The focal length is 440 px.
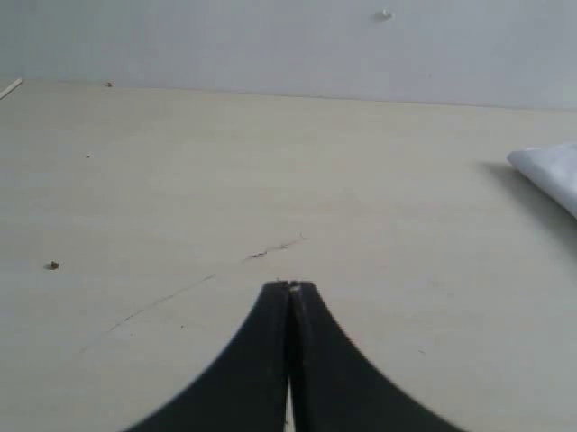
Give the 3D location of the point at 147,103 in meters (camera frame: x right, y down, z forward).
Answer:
(-0.195, -0.130, 0.624)

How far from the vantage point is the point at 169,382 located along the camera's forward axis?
28.5 centimetres

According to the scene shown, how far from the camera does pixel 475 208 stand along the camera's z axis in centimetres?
45.9

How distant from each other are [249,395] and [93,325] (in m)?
0.289

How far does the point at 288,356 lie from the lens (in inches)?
3.92

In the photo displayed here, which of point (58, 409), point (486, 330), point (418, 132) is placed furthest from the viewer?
point (418, 132)

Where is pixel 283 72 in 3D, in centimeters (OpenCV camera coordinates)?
(-0.5, -18.1, 65.2)

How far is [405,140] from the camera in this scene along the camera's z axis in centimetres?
57.4

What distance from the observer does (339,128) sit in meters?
0.594

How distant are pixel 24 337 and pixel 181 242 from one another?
134 millimetres

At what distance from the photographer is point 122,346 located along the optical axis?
30.5cm

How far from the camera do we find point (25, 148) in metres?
0.505

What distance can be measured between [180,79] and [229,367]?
0.634 metres

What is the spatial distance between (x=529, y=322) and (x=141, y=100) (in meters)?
0.539

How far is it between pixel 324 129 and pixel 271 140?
0.258ft

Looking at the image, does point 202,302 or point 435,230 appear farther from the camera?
point 435,230

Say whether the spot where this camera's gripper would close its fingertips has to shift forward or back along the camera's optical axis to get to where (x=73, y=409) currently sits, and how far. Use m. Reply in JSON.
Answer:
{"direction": "forward", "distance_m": 0.149}

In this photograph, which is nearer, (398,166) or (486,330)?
(486,330)

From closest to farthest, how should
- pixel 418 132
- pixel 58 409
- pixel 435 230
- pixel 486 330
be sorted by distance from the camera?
1. pixel 58 409
2. pixel 486 330
3. pixel 435 230
4. pixel 418 132

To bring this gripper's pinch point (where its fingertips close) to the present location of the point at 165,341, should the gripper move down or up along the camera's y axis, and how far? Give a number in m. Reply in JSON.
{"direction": "down", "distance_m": 0.069}

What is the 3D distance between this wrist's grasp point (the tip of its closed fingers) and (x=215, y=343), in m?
0.210

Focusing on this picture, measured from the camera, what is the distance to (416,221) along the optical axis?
43.5 centimetres

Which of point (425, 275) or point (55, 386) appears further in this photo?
point (425, 275)

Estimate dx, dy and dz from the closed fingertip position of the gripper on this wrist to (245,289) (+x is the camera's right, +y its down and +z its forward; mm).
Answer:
(-34, 42, 232)

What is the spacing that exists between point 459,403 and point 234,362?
0.258 meters

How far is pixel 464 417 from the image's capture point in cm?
27.7

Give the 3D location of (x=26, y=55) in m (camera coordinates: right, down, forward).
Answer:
(-0.370, -0.200, 0.637)
